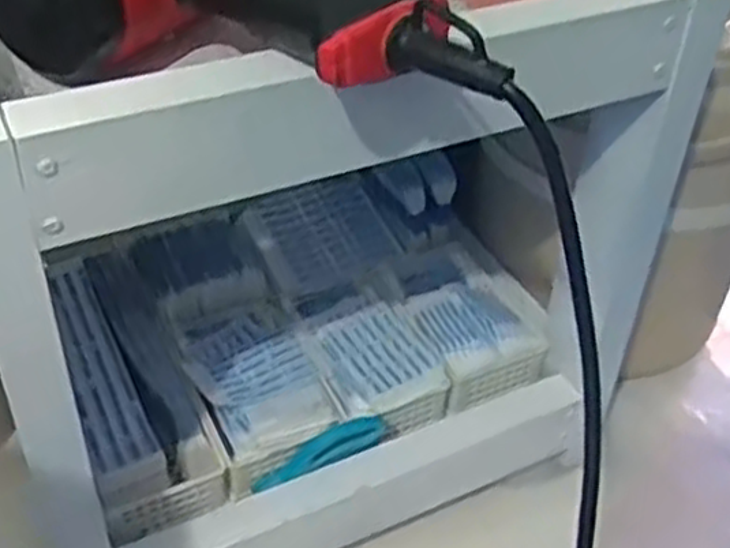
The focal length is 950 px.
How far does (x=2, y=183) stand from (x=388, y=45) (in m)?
0.142

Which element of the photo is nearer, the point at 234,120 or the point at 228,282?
the point at 234,120

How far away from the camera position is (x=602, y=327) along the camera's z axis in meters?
0.592

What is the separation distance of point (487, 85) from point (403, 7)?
0.041 m

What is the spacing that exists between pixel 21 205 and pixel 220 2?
12.6 cm

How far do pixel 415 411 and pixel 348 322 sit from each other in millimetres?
76

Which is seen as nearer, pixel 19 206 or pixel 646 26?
pixel 19 206

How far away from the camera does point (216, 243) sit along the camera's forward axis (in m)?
0.673

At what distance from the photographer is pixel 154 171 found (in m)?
0.364

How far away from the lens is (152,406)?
579mm

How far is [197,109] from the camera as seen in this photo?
1.160ft

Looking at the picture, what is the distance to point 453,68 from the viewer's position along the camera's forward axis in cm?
32.2

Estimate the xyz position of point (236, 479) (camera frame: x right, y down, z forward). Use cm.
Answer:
(-7.5, 12.0, 56.1)

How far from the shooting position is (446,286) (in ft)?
2.202

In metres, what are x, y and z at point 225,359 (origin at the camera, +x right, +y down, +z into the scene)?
(-0.088, 0.054, 0.605)

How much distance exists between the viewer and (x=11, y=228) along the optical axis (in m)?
0.342

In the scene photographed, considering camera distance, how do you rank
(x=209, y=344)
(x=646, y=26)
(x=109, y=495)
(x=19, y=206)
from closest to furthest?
(x=19, y=206)
(x=646, y=26)
(x=109, y=495)
(x=209, y=344)

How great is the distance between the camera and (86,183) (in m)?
0.348

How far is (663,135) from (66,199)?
303 mm

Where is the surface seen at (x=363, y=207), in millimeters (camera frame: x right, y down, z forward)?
(-1, -51, 725)

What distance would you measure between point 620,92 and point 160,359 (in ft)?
1.057

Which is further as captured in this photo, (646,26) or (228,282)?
(228,282)

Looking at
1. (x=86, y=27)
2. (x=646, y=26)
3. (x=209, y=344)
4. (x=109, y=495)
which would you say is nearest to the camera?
(x=86, y=27)
